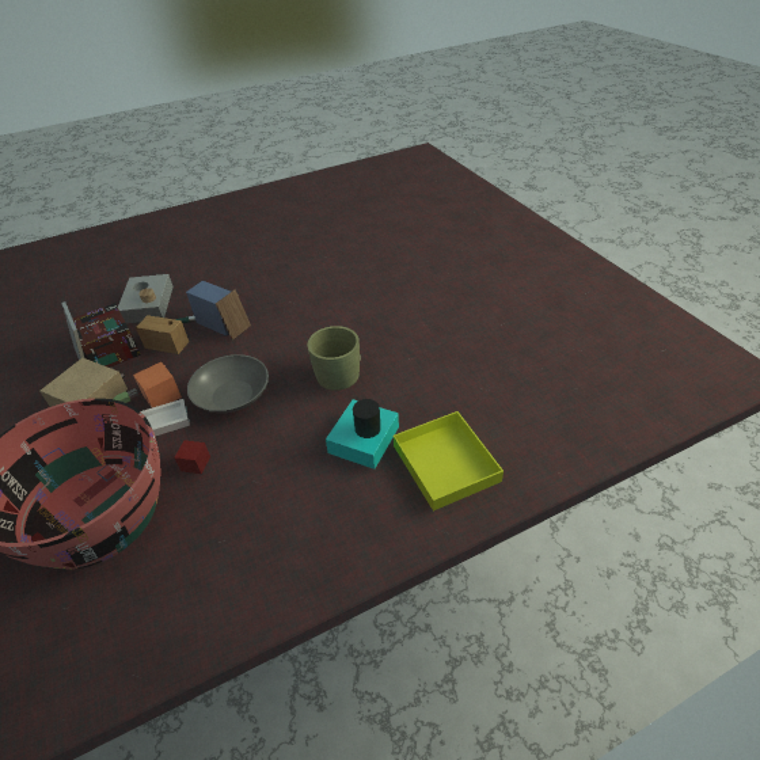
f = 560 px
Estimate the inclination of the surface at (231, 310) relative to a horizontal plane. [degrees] 78
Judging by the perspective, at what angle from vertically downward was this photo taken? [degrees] 46
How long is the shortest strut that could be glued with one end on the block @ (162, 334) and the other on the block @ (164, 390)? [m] 0.073
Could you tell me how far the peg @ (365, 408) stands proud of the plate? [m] 0.042
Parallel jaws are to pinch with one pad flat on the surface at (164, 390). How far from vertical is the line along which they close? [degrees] 89
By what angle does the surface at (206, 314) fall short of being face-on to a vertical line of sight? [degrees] 90
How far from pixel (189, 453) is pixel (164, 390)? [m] 0.154
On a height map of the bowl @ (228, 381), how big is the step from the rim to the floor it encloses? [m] 0.030
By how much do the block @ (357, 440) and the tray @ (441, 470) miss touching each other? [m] 0.008
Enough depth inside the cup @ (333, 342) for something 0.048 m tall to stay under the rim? Yes
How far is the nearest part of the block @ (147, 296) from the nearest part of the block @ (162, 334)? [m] 0.049
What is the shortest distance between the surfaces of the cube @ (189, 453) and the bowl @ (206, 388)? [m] 0.060
